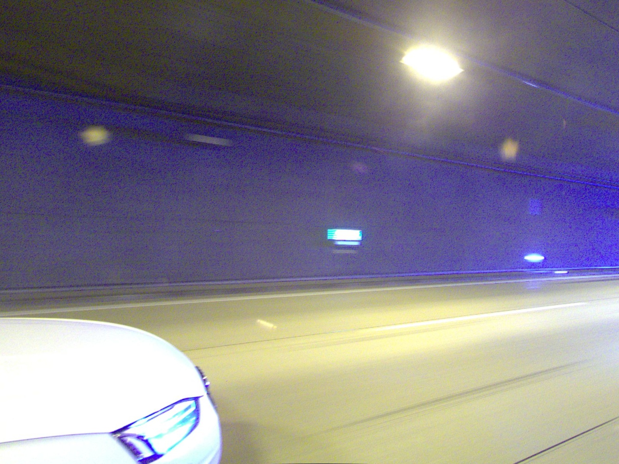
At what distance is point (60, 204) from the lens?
864cm

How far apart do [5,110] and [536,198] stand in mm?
18943

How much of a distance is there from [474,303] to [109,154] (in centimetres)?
902

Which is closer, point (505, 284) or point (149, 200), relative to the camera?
point (149, 200)

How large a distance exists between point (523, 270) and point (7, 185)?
1675 centimetres

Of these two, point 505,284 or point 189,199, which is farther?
point 505,284

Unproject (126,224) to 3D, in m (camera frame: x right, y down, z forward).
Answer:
(-4.35, -0.16, 9.27)

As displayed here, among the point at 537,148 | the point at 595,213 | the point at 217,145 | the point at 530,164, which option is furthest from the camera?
the point at 595,213

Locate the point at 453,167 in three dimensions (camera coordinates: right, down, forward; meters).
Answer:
(5.59, -2.40, 14.55)

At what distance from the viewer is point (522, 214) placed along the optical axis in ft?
54.5

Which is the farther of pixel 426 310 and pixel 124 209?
pixel 124 209

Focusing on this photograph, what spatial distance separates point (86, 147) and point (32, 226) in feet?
6.51

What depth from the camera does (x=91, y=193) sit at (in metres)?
8.93

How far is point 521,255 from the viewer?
1640 cm

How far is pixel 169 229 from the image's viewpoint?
9.68 metres

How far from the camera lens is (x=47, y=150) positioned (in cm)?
855

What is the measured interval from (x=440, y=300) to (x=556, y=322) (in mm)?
2436

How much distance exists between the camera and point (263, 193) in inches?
429

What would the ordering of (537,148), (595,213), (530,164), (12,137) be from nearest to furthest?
(12,137), (537,148), (530,164), (595,213)

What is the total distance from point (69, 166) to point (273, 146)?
5.01 metres

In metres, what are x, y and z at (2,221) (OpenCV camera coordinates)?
(-6.38, -0.20, 8.18)

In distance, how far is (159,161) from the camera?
9621 mm

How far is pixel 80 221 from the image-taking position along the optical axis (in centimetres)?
883
